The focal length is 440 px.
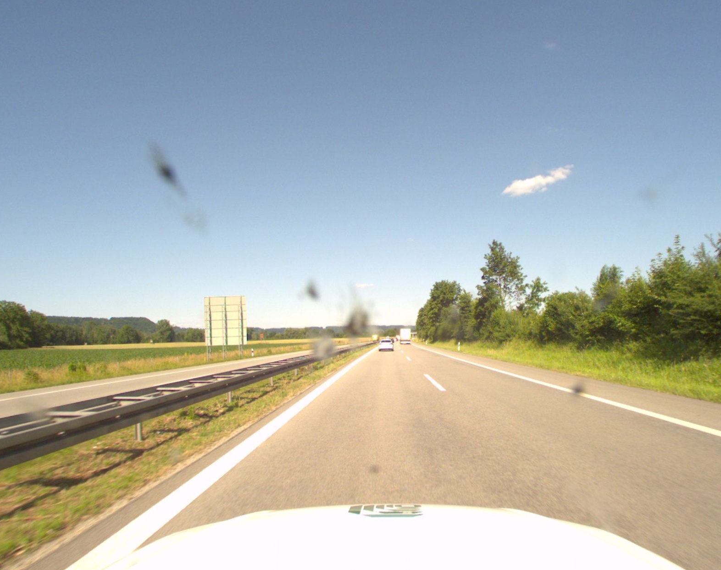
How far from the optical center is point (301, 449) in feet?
19.6

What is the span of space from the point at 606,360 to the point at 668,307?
427 cm

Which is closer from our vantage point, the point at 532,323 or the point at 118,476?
the point at 118,476

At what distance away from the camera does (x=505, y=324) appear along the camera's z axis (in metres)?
44.4

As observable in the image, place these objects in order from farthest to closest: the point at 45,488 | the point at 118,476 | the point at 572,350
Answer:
the point at 572,350 > the point at 118,476 > the point at 45,488

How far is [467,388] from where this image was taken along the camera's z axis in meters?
13.1

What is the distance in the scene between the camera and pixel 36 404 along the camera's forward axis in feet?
44.0

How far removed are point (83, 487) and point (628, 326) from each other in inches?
888

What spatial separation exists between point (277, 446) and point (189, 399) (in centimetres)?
239

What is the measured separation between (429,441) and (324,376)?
470 inches

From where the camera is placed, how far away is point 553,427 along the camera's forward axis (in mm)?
7068

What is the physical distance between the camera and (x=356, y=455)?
5620 millimetres

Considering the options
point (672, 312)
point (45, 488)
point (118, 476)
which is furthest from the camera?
point (672, 312)

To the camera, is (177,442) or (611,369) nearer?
(177,442)

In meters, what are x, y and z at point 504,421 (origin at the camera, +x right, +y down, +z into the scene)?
(2.61, 2.44, 7.72)

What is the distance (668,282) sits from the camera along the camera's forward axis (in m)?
18.0

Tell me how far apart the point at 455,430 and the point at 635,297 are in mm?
18125

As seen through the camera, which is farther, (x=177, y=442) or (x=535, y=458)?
(x=177, y=442)

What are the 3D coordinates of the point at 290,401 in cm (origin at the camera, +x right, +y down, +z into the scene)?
(-174, 289, 1094)

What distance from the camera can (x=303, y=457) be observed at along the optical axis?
5630 millimetres

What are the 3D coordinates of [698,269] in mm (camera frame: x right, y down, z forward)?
(13287, -578, 17079)

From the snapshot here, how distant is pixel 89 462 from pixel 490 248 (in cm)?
5145

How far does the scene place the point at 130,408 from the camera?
19.1ft
